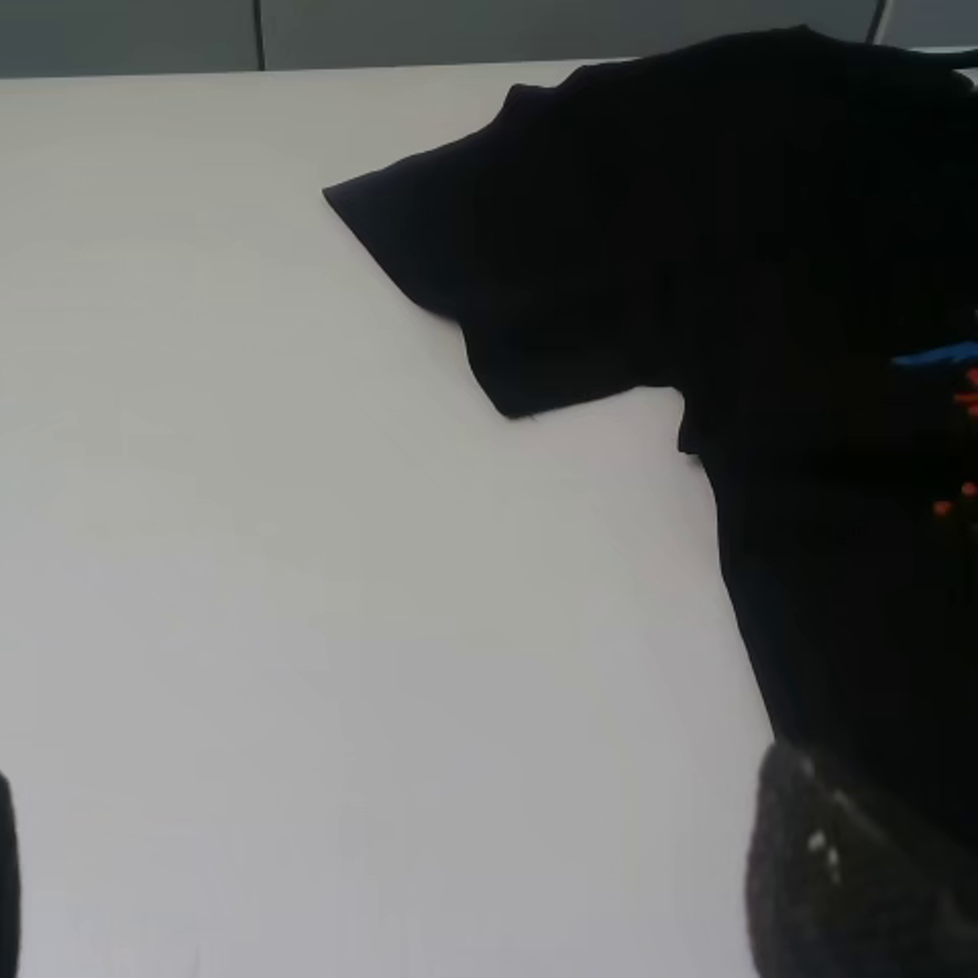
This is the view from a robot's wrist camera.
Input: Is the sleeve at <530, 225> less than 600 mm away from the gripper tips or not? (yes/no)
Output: Yes
